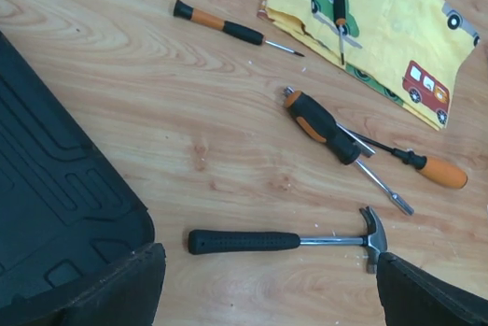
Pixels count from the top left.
1. The hammer seen at (x=203, y=241) to the right of fingertips?
no
2. Gripper to the right of the orange-and-black screwdriver seen at (x=183, y=10)?
yes
3. Is the gripper's fingertip position short of the hammer seen at (x=203, y=241) after moving 5.1 cm forward?
yes
4. To put the orange-and-black screwdriver seen at (x=183, y=10) at the hammer seen at (x=203, y=241), which way in the frame must it move? Answer with up or down.
down
